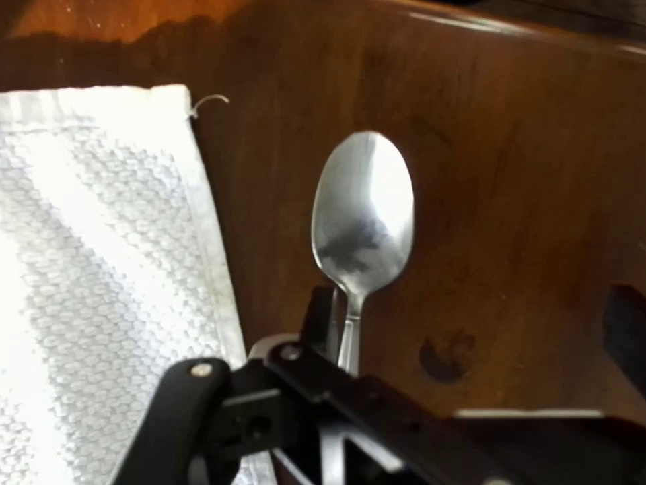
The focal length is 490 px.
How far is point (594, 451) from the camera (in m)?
0.086
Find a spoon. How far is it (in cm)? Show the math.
Location: (362, 228)
Edges: (313, 253), (409, 253)
Apparent size = 409 - 313 = 96 px
True size ≈ 3.3 cm
Depth = focal length · true size / apparent size = 490 · 3.3 / 96 = 16.8 cm
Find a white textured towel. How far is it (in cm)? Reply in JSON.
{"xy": [89, 298], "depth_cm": 17.5}
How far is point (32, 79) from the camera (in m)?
0.163
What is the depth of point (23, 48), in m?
0.161
